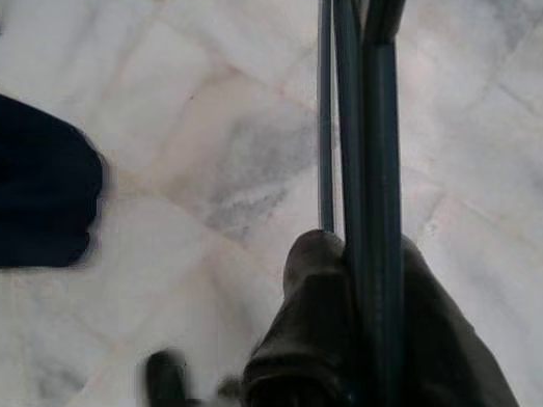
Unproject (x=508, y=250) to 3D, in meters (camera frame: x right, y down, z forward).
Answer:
(0.351, 0.070, 0.605)

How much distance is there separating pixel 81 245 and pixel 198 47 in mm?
382

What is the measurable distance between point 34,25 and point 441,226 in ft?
2.677

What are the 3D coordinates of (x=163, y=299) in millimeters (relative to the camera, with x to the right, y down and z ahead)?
(-167, 150, 654)

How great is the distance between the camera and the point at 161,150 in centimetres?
70.0

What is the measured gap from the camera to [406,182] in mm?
640

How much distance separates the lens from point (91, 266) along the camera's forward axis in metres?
0.675

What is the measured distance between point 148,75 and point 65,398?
1.755 ft

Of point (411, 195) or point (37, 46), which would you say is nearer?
point (411, 195)

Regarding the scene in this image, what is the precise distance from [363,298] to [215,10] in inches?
30.40

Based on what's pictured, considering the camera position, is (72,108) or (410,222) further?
(72,108)

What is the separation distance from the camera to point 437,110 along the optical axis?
0.656 metres

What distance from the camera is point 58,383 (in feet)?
2.117

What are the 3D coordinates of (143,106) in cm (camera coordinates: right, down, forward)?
(-21.6, -16.4, 72.0)

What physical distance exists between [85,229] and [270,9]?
47.6 centimetres

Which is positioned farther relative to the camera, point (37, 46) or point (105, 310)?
point (37, 46)

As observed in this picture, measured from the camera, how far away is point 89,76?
75.2cm

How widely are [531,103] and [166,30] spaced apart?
0.616 meters

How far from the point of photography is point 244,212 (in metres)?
0.663

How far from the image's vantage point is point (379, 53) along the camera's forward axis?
0.199 ft

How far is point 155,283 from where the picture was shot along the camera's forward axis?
66.0 cm
